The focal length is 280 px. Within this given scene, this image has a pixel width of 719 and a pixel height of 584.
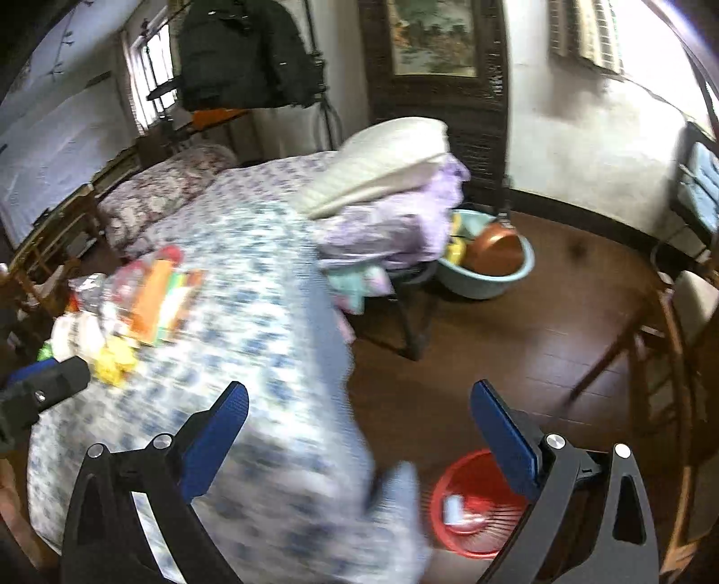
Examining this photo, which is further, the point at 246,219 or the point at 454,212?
the point at 454,212

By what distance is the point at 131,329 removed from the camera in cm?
21.5

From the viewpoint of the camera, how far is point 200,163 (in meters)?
1.190

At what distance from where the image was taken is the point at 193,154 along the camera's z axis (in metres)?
1.198

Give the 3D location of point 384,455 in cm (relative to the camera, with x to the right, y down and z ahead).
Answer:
(5.6, 35.7, 59.3)

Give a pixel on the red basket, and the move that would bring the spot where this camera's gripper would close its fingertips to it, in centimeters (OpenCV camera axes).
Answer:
(472, 517), offset (23.3, 40.4, 28.9)

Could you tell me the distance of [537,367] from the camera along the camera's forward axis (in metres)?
0.678

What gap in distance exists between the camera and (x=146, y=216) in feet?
3.168

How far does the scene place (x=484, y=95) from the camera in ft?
2.441

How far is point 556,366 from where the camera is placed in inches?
26.17

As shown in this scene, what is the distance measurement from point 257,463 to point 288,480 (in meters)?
0.024

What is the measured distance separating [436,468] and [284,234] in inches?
23.12

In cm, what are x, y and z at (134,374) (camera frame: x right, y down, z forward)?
(-23.0, 6.9, 20.4)

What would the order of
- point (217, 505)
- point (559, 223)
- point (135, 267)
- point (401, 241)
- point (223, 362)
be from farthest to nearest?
point (559, 223) > point (401, 241) > point (135, 267) > point (223, 362) > point (217, 505)

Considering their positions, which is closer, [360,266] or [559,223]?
[360,266]

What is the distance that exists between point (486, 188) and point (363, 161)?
0.765 m

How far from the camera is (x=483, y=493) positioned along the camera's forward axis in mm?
451

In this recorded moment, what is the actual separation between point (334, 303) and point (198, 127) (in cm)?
167.6
